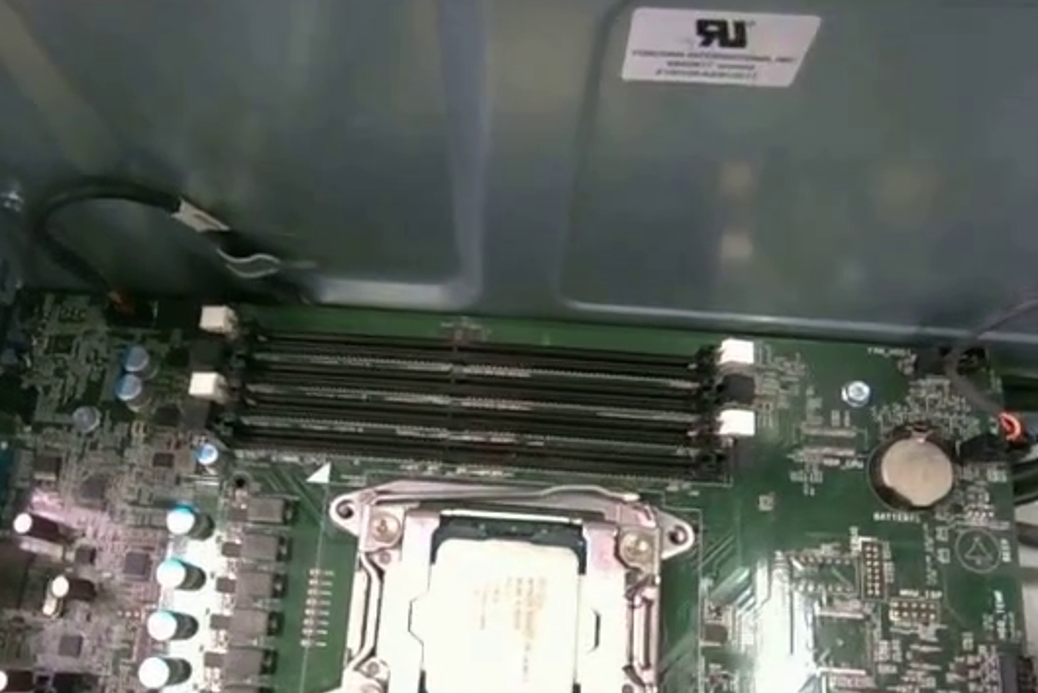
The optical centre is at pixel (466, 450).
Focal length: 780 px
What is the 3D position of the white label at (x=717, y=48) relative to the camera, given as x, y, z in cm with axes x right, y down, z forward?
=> (4.3, -6.8, 13.1)
